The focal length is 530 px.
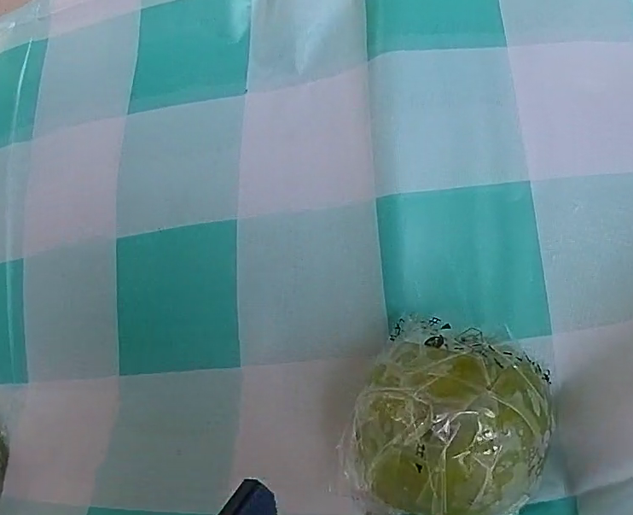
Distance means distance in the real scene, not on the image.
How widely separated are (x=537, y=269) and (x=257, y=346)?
0.104 metres

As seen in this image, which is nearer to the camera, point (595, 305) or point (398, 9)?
point (595, 305)

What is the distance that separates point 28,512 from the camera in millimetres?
168

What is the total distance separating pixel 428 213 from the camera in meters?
0.184

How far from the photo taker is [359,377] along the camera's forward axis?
0.178m

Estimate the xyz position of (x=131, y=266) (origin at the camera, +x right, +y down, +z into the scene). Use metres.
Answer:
(-0.078, 0.001, 0.212)

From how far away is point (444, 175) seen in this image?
185 mm

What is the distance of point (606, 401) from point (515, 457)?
0.125 ft

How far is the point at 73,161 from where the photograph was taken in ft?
0.745

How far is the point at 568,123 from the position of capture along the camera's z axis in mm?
175

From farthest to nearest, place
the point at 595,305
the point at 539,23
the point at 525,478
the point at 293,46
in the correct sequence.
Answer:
the point at 293,46 > the point at 539,23 > the point at 595,305 > the point at 525,478

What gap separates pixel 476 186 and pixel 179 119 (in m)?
0.130

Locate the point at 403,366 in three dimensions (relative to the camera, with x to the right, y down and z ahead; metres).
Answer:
(0.024, 0.031, 0.144)

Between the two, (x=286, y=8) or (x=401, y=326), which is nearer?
(x=401, y=326)

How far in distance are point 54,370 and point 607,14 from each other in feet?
0.911

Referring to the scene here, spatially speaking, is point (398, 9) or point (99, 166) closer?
point (398, 9)

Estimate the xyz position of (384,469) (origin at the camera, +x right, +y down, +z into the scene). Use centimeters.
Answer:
(1.7, 5.9, 13.8)

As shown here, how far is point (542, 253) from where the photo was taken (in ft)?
0.558

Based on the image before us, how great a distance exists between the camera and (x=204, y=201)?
8.31 inches

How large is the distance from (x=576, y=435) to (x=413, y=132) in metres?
0.121

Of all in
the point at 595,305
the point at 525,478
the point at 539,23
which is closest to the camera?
the point at 525,478

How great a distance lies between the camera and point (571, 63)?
0.178 m

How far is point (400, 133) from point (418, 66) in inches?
1.14
